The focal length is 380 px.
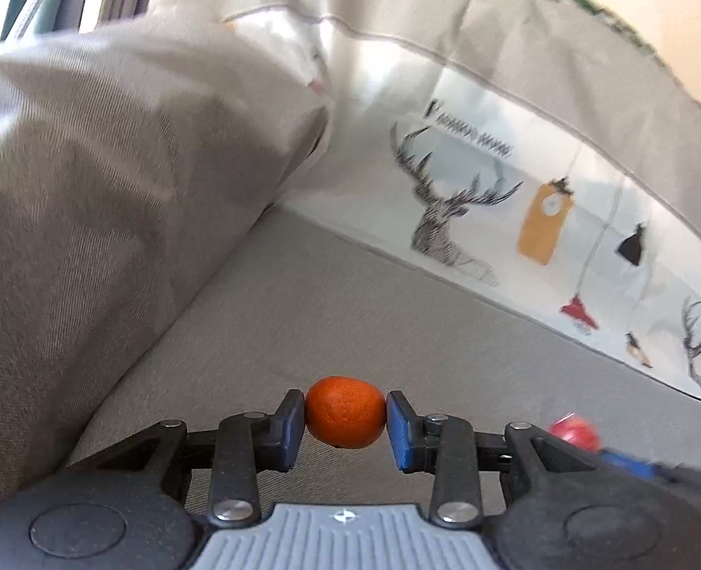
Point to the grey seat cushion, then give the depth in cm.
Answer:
(307, 314), 29.2 cm

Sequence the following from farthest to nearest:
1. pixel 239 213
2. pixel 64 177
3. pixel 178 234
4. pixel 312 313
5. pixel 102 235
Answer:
pixel 312 313 → pixel 239 213 → pixel 178 234 → pixel 102 235 → pixel 64 177

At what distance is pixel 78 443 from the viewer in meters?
0.129

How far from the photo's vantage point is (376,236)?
43.5 centimetres

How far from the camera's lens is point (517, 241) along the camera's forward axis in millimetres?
496

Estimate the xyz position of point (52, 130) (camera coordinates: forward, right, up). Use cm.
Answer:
(9.3, -10.2, 5.5)

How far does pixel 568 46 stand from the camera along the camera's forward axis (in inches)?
15.64

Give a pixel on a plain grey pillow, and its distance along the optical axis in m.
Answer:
(77, 171), 0.105 m

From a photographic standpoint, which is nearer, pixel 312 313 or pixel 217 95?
pixel 217 95

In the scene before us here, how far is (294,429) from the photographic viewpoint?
112 mm

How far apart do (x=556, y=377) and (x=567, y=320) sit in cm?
14.0

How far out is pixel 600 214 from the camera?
1.549 feet

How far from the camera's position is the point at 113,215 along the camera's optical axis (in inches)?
4.98

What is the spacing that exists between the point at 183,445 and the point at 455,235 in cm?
44.4

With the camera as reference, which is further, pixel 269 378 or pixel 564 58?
pixel 564 58

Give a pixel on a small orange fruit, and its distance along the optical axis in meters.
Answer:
(346, 413), 0.137 meters

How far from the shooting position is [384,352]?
294mm

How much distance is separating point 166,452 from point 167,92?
15.9 centimetres

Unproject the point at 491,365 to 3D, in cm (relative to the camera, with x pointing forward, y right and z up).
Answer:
(33.2, 13.1, -7.3)

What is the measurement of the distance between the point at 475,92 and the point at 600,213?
253mm
